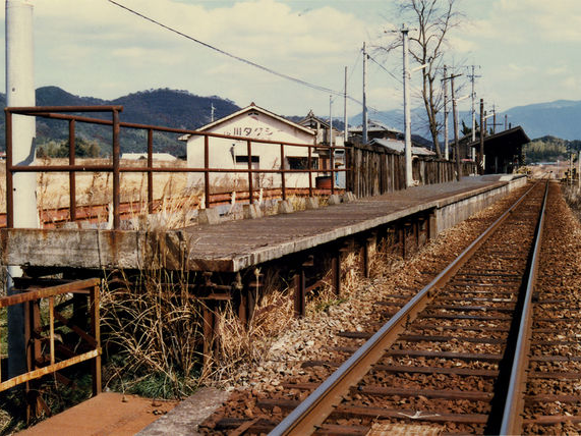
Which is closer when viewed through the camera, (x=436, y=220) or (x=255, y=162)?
(x=436, y=220)

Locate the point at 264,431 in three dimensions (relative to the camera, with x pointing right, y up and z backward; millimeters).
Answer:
(-179, -1441, -4656)

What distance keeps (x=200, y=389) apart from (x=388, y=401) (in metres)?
1.53

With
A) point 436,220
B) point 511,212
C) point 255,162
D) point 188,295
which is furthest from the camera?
point 255,162

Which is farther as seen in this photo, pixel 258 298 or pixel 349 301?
pixel 349 301

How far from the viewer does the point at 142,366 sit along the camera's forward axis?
6.38 meters

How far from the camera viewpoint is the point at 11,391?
7130mm

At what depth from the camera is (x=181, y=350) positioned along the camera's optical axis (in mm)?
6053

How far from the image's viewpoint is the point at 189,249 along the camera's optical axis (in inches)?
240

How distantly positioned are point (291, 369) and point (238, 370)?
1.55 feet

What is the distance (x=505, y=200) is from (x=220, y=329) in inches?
1365

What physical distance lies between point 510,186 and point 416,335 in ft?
143

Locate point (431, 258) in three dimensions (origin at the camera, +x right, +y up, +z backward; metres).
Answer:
(2.87, -0.82, -13.99)

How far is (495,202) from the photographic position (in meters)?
35.7

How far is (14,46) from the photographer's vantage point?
6869 millimetres

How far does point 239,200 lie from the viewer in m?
26.9

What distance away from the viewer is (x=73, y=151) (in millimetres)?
7069

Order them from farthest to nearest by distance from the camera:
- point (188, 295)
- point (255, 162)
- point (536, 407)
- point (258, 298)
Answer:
point (255, 162) → point (258, 298) → point (188, 295) → point (536, 407)

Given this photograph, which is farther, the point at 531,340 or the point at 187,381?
the point at 531,340

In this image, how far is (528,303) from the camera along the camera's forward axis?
28.3 ft

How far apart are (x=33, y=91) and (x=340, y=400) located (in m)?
4.53

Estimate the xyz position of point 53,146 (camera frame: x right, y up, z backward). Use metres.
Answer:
(-21.40, 6.47, -62.11)

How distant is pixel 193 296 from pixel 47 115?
2.36 metres
